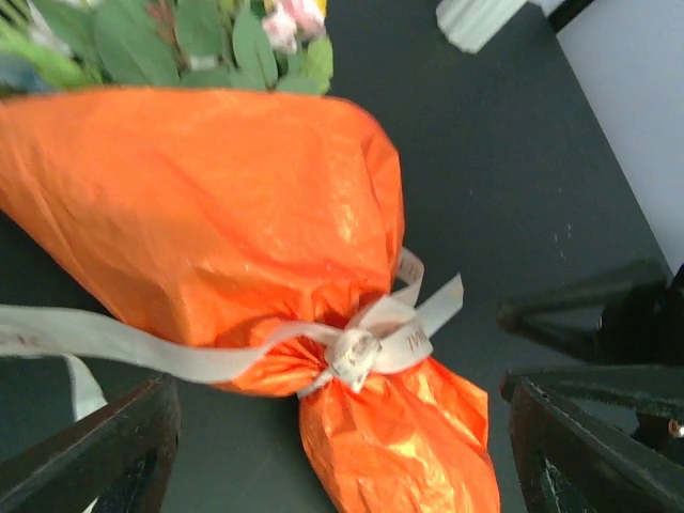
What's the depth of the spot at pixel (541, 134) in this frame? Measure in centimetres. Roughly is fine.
It's about 59 centimetres away.
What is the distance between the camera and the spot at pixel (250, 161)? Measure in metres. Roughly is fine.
About 0.23 metres from the camera.
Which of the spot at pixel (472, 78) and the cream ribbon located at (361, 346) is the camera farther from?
The spot at pixel (472, 78) is further away.
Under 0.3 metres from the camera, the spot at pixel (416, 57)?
No
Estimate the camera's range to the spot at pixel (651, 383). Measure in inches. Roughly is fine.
Its depth is about 6 inches.
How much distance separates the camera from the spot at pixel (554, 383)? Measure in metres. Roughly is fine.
It's roughly 0.17 metres from the lens.
